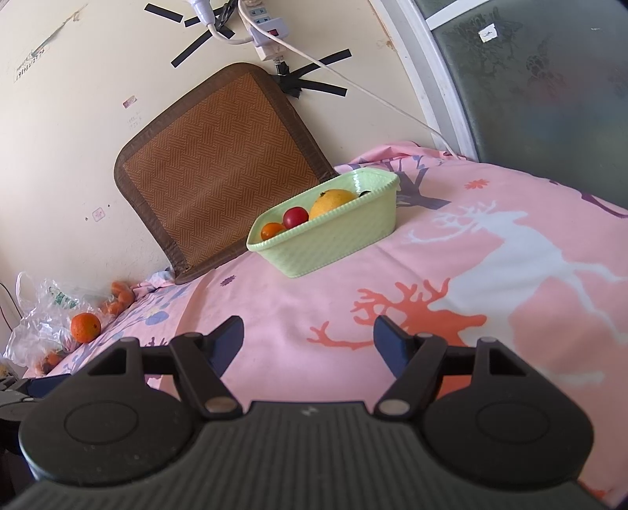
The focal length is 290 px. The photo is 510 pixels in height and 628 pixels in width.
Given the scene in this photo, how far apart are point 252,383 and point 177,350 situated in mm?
128

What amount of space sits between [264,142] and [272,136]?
1.8 cm

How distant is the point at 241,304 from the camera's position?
0.31m

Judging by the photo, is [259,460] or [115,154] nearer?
[259,460]

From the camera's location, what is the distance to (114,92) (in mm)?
457

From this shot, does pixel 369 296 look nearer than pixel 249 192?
Yes

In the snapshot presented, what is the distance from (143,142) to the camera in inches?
19.51

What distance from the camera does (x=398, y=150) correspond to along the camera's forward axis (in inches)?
20.75

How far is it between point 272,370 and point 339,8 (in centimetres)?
65.8

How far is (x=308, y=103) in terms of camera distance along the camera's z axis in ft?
1.73

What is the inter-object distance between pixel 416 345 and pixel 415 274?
13.2 cm

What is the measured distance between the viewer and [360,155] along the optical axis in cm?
57.0

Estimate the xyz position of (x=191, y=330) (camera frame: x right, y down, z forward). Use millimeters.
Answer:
(-128, 88, 302)

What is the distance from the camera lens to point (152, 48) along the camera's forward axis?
0.44 meters

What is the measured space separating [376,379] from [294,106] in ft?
1.70

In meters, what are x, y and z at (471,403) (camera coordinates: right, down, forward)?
(0.037, 0.034, 0.052)

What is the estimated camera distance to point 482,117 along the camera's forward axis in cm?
40.8

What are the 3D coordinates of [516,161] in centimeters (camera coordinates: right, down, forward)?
(35.5, -15.2, 38.5)

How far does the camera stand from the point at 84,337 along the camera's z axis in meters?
0.44

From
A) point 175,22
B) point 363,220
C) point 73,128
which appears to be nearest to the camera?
point 363,220

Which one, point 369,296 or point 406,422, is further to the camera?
point 369,296

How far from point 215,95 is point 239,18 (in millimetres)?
181

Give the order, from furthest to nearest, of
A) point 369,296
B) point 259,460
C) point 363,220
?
point 363,220 > point 369,296 > point 259,460
